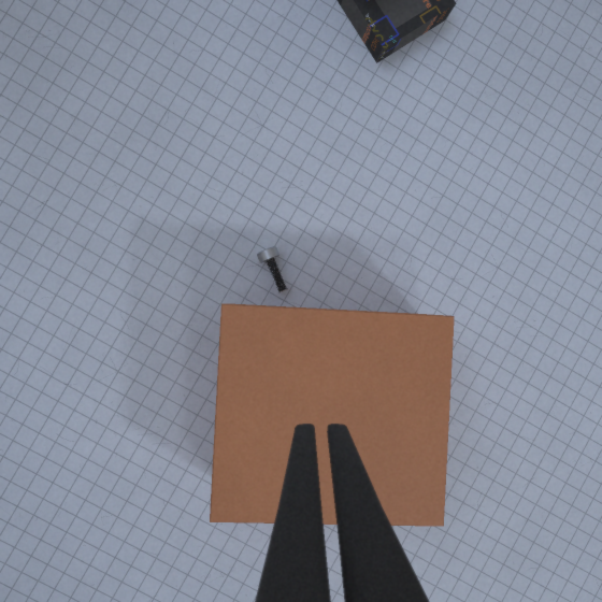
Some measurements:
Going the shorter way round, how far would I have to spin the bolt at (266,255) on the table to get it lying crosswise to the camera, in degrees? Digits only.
67
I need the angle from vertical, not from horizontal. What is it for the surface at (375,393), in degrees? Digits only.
90
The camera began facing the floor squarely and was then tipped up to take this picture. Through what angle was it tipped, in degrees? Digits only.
5
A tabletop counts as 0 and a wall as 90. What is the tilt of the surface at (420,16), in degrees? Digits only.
1
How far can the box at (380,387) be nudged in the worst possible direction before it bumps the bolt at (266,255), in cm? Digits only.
0.9
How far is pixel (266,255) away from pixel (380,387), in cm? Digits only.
12.2
